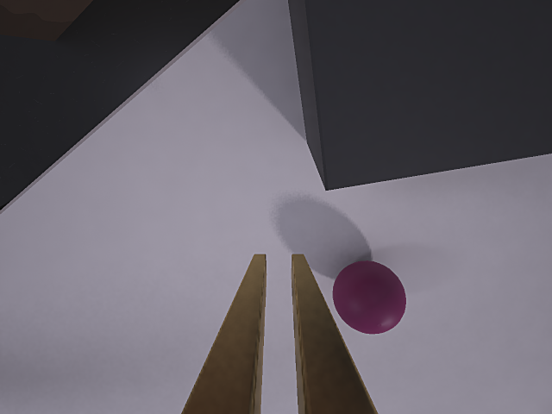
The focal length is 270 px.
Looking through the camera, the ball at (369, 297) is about 6 inches away.
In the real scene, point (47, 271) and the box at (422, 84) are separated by 9 inches, point to point.
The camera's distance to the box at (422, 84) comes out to 3 inches.
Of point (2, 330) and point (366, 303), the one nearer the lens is point (366, 303).
